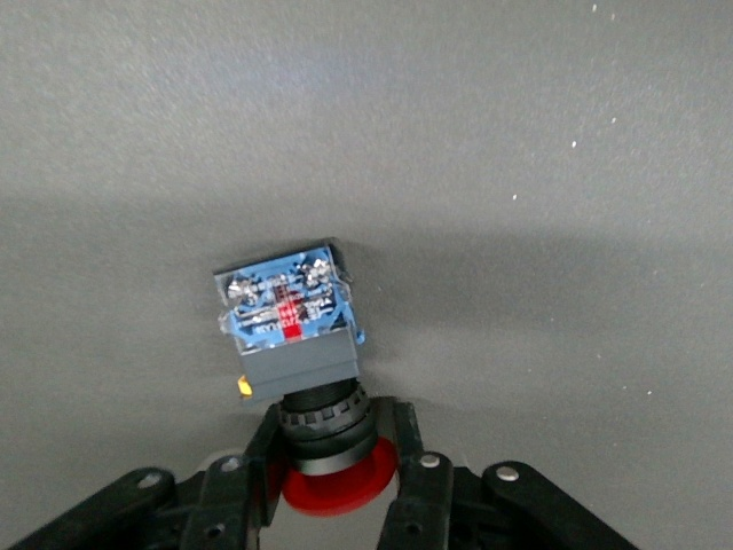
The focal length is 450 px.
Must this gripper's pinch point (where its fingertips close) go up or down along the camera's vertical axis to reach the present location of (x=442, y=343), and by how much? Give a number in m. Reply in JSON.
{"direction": "up", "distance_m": 0.040}

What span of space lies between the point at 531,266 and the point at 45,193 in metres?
0.159

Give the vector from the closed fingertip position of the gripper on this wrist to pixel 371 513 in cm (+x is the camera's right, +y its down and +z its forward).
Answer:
(1.1, 2.7, 0.4)

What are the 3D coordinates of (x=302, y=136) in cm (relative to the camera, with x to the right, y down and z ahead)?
(-2.1, -4.4, 13.8)

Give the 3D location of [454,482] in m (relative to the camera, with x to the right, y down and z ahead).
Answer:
(0.022, 0.053, 0.115)

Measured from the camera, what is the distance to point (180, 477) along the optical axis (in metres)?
0.162

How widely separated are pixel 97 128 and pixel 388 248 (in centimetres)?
9.7

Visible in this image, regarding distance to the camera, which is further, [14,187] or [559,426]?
[559,426]

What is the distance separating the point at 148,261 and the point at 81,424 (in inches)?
2.58

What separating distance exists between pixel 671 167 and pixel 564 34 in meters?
0.056

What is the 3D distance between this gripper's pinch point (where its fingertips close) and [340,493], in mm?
35

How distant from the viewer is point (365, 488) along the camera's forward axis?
13.0 centimetres

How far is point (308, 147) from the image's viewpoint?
138mm

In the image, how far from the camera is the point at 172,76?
5.22 inches

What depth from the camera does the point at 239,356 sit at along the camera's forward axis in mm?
122

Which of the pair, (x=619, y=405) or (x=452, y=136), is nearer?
(x=452, y=136)

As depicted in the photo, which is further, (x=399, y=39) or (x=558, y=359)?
(x=558, y=359)

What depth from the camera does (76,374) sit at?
0.152 metres

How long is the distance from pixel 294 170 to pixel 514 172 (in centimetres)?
7.0

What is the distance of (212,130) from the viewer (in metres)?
0.136

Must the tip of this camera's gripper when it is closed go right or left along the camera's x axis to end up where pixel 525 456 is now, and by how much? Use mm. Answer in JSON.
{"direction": "right", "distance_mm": 68}

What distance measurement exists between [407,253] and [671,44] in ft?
0.339

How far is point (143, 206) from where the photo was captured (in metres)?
0.140

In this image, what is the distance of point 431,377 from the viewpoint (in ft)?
0.514

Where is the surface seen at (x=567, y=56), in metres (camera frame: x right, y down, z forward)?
(0.061, -0.069, 0.135)
